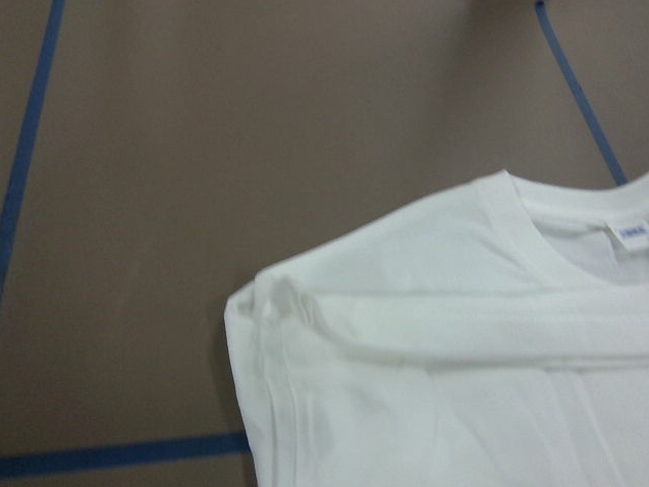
> How far is pixel column 296, row 93 from me, looking through this camera?
34.1 cm, roughly.
> what is distance of pixel column 523, row 110 to the camera
The camera is 35.7 cm from pixel column 523, row 110.
> What's the length of the vector from pixel column 67, row 141 to pixel column 523, row 110?
Straight line: 31.9 cm.
> i need the depth for pixel column 67, row 141
It's 30.1 cm away.
> Work out how far pixel column 515, row 86 is from the camera's viewpoint.
36.9 cm, roughly.
